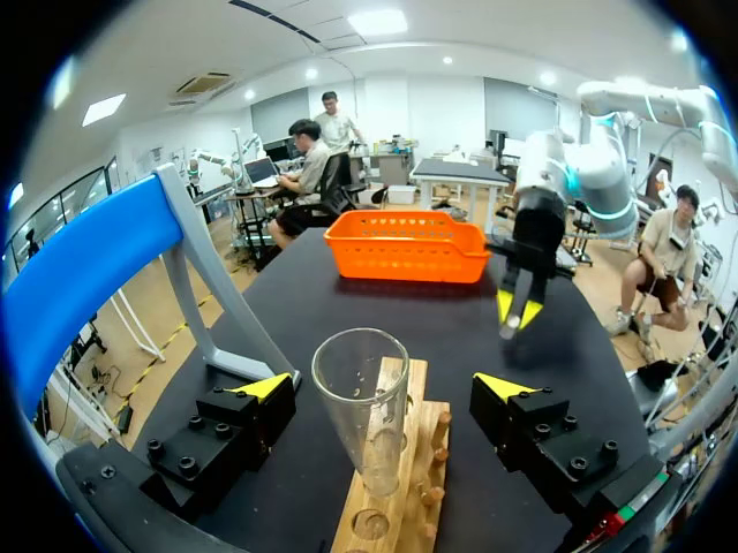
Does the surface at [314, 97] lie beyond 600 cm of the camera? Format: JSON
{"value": false}

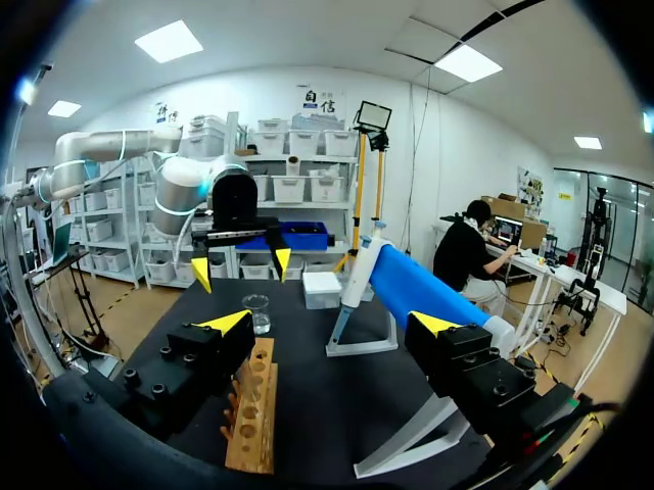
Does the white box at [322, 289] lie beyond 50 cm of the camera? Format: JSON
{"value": true}

